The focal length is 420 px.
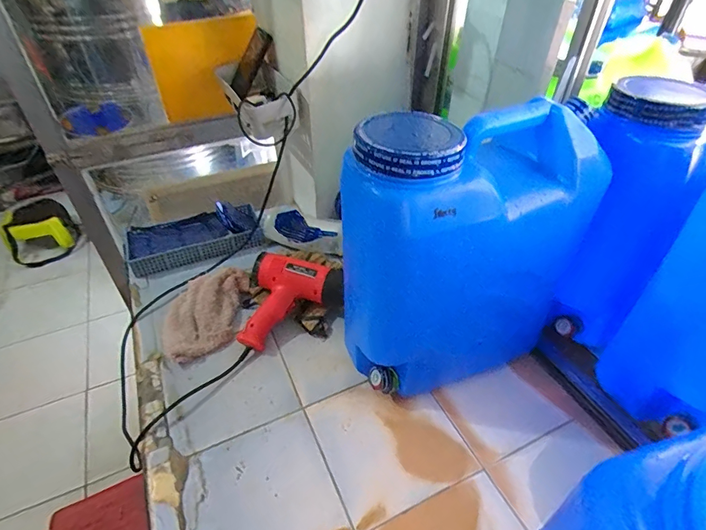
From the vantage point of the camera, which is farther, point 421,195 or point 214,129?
point 214,129

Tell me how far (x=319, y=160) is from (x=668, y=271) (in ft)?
2.170

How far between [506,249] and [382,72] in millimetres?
538

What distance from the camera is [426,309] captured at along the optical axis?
1.801ft

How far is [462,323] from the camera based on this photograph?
58.5cm

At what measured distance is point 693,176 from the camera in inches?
19.35

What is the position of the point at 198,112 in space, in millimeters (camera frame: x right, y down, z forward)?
(-383, -378, 1031)

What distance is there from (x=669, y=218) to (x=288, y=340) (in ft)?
1.983

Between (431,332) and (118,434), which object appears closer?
(431,332)

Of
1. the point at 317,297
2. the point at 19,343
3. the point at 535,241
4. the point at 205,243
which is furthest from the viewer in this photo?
the point at 19,343

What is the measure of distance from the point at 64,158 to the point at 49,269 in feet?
4.831

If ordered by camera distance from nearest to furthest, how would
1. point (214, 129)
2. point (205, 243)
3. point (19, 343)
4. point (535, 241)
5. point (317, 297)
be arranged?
1. point (535, 241)
2. point (317, 297)
3. point (205, 243)
4. point (214, 129)
5. point (19, 343)

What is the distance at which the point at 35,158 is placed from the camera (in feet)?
7.216

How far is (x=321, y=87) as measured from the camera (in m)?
0.768

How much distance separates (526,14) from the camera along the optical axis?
0.606 meters

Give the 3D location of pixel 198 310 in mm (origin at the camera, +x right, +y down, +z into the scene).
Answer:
(-292, 87, 786)

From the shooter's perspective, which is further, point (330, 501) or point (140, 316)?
point (140, 316)

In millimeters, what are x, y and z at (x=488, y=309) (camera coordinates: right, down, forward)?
(189, 62, 581)

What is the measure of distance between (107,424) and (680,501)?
5.601ft

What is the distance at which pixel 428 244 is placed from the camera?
463 millimetres

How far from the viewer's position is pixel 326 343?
769 mm

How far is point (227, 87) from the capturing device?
913mm

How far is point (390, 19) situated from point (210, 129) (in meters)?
0.527
